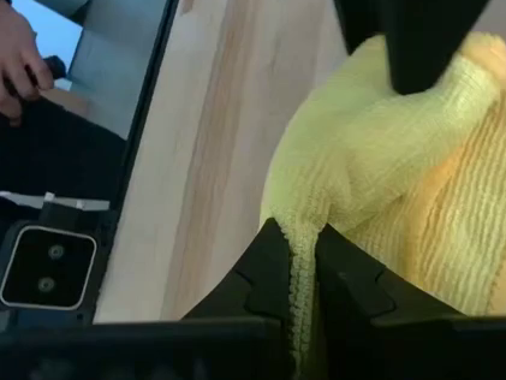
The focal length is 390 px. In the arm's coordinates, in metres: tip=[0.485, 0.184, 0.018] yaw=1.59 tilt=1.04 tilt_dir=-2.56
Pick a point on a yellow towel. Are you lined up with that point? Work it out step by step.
Yellow towel: pixel (404, 168)
Spot straight below the gripper: (344, 251)
Offset right in the image ≈ 0.028 m
Offset up in the image ≈ 0.014 m
Image right, in the arm's axes = (cos(yaw), sin(yaw)) = (cos(1.59), sin(1.59)) = (-0.019, 1.000)
Image up, in the arm's axes = (-sin(yaw), cos(yaw)) = (-1.000, -0.019)
Move = offset right · image right + offset up · image up = 0.028 · (-0.019, 1.000) + 0.014 · (-1.000, -0.019) = (-0.015, 0.028) m
New position = tip + move = (0.485, 0.184) + (-0.015, 0.028) = (0.470, 0.212) m
Length of the move = √((-0.015)² + 0.028²) = 0.032 m
Lined up (within 0.02 m)? 0.032 ≥ 0.02, so no
